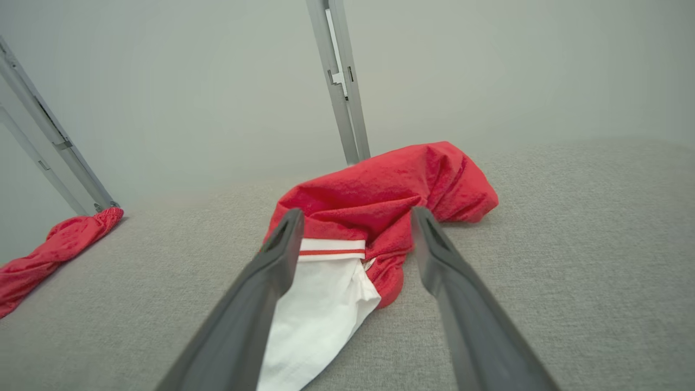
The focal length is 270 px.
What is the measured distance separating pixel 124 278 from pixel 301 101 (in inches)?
22.42

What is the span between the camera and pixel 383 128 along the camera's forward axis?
2.402 ft

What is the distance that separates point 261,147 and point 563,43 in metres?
0.811

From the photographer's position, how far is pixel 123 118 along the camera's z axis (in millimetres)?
857

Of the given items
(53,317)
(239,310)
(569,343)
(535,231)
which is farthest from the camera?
(53,317)

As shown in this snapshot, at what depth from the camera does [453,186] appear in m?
0.260

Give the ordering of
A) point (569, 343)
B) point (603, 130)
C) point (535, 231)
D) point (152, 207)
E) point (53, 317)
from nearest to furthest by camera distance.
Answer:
1. point (569, 343)
2. point (535, 231)
3. point (53, 317)
4. point (152, 207)
5. point (603, 130)

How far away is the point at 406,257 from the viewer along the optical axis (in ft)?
0.827

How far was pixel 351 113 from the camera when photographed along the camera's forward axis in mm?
731

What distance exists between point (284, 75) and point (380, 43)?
261 mm

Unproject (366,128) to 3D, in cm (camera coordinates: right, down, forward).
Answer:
(5.4, -18.2, 74.2)

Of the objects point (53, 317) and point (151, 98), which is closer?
point (53, 317)

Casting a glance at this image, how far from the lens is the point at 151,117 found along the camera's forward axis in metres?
0.839

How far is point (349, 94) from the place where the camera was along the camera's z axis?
2.307 ft

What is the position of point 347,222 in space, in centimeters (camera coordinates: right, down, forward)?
(0.1, 2.5, 23.2)

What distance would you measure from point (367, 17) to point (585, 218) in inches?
23.01

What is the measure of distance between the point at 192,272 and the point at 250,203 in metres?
0.141

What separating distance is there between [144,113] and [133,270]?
0.721 meters

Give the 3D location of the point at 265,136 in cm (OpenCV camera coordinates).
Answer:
(-24.7, -17.6, 81.0)

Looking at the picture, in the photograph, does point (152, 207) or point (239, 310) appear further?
point (152, 207)

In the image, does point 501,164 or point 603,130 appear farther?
point 603,130

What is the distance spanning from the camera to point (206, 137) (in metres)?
0.846

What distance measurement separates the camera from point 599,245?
8.78 inches
